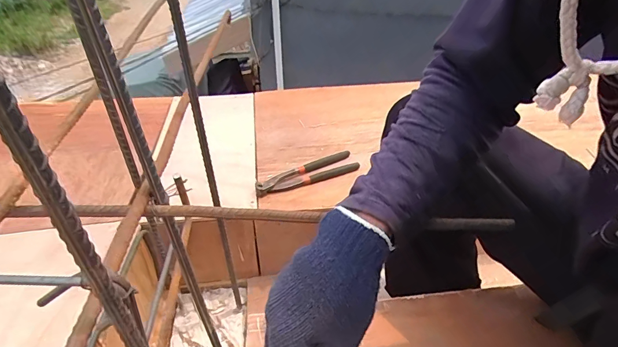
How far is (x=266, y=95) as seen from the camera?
1091 mm

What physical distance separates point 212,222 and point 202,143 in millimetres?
240

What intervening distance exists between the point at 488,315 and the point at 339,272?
14.44 inches

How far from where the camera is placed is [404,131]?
347mm

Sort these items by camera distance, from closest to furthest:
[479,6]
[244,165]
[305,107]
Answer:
[479,6], [244,165], [305,107]

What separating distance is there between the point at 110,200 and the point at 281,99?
540mm

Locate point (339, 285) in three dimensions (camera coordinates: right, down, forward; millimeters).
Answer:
(23, 84, 278)

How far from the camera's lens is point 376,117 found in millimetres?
978

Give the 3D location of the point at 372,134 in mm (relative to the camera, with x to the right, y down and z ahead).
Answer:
(156, -96, 910)

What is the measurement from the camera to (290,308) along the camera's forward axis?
0.932 ft

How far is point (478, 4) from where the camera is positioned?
0.340 m

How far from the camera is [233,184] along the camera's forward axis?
0.763 m

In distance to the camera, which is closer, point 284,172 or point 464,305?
point 464,305

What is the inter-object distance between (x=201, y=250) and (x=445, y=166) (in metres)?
0.557

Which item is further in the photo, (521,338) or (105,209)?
(521,338)

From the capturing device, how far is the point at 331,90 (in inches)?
43.68

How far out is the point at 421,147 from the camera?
13.14 inches

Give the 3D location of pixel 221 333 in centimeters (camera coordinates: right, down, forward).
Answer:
(-17.3, 32.0, 74.1)

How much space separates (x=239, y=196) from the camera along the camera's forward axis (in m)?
0.730

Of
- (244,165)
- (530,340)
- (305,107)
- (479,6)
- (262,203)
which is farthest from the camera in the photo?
(305,107)

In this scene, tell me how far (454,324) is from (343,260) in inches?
13.14

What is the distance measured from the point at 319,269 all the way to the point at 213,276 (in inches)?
22.42

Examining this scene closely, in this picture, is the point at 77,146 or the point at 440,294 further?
the point at 77,146
